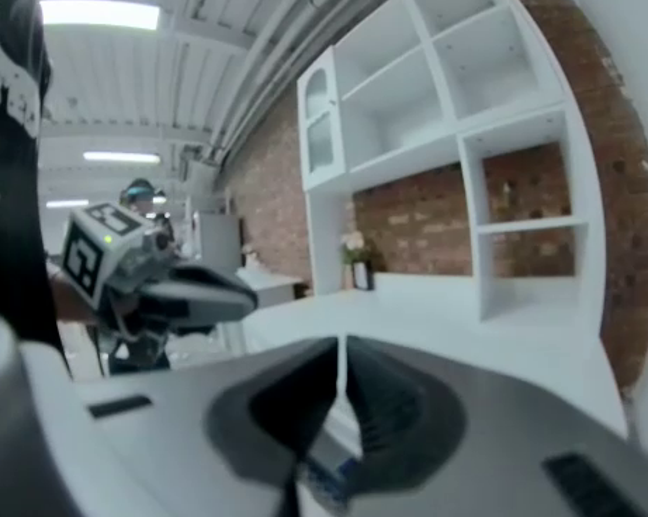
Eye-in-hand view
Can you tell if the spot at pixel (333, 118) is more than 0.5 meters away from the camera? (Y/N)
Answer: Y
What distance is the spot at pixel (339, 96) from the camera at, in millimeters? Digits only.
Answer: 712
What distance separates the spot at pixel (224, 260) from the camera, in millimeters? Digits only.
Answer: 2620
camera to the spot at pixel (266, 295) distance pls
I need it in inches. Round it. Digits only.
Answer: 58
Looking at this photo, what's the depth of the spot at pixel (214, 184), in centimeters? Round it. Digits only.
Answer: 416
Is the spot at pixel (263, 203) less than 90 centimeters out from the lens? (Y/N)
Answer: N
